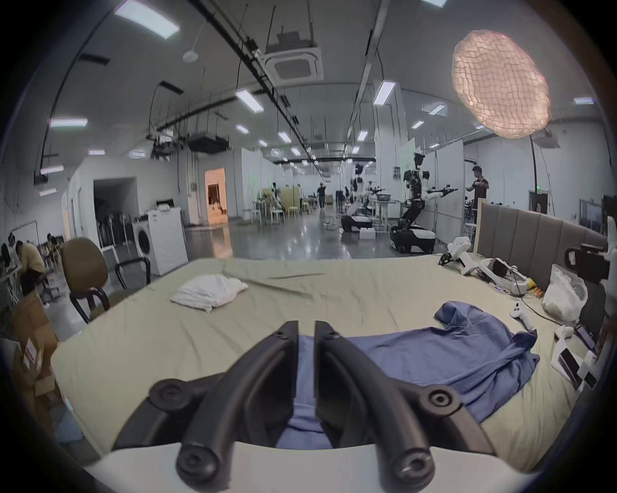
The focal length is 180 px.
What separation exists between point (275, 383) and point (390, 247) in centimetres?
308.7

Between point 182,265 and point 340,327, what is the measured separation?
2.639 meters

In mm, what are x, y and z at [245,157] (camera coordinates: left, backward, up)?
(2494, -6312, 3515)

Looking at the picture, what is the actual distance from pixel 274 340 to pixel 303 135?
827.2 centimetres

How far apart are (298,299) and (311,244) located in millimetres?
2654

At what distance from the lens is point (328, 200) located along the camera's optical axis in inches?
271.43

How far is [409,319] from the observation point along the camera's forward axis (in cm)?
46.5

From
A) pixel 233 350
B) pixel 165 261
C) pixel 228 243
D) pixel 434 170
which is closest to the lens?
pixel 233 350

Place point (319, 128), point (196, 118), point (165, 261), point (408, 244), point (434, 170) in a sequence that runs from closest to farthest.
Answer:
point (165, 261) < point (408, 244) < point (434, 170) < point (196, 118) < point (319, 128)

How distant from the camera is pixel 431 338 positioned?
0.371 metres

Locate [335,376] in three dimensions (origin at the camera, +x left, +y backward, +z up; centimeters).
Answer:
(-1.2, -6.7, -5.7)

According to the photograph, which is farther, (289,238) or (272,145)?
(272,145)

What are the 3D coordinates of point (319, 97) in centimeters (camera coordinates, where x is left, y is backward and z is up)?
(-37.7, -509.9, 536.6)

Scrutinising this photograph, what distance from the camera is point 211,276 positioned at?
28.62 inches

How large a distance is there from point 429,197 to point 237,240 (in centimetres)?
380.0

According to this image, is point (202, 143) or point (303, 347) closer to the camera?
point (303, 347)

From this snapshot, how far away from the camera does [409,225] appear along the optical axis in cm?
254.3

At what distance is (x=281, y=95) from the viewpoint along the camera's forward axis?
198.23 inches

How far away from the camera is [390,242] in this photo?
10.179 ft

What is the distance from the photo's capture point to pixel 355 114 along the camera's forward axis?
546.5cm

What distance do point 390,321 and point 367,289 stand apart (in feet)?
0.675

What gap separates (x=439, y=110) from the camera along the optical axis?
441.1 centimetres

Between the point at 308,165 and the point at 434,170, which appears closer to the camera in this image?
the point at 434,170
